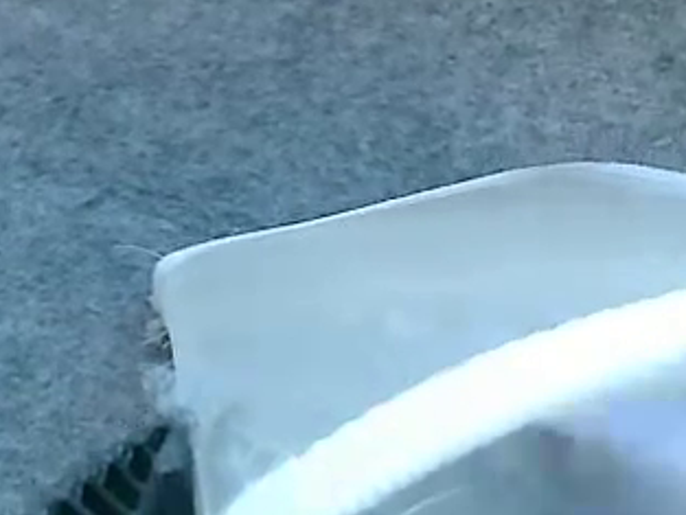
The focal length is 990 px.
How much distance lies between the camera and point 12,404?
28.7cm

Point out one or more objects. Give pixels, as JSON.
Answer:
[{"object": "white zipper tape", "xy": [511, 384]}]

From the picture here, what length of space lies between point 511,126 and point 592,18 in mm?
45

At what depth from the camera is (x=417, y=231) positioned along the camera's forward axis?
0.287 meters

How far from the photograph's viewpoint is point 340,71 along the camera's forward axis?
0.322 meters

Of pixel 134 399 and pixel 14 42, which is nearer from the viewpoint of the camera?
pixel 134 399

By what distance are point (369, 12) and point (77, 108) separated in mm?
100

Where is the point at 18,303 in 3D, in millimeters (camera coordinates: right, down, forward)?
(-100, 14, 298)

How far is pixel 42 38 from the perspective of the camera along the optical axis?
12.95 inches

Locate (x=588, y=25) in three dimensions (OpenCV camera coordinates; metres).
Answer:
(0.076, -0.073, 0.326)

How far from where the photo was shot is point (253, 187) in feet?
1.016

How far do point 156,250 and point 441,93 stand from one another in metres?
0.102

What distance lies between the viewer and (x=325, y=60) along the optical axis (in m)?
0.324

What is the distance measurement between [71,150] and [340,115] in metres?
0.088

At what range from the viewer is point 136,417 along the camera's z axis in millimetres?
286

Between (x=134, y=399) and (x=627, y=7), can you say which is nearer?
(x=134, y=399)

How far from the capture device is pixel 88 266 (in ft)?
0.990
